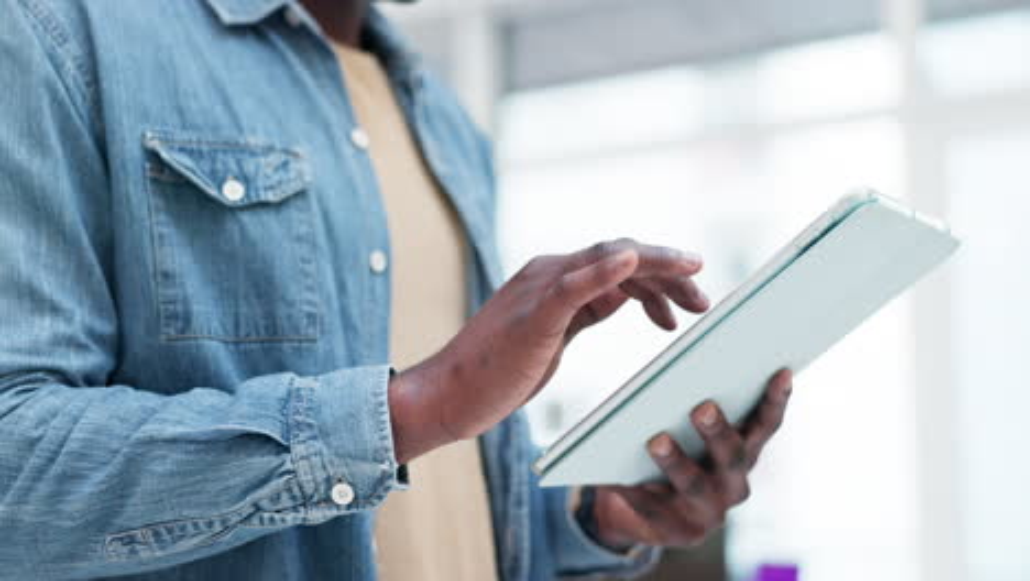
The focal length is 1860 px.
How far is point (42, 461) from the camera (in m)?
1.054
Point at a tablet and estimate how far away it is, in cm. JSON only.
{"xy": [753, 337], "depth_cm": 116.9}
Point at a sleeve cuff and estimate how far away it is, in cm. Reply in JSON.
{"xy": [344, 441], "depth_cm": 105.6}
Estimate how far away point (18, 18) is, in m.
1.139
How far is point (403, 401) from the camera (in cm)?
106.6
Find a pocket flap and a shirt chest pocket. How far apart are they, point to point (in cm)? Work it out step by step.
Pocket flap: at (229, 168), depth ≈ 120.8 cm
Shirt chest pocket: at (232, 240), depth ≈ 119.7 cm
Gap across the image ≈ 4.8 cm
Depth gap = 120.8 - 119.7 = 1.1 cm
Total distance = √(gap across the image² + depth gap²) = √(4.8² + 1.1²) = 4.9 cm
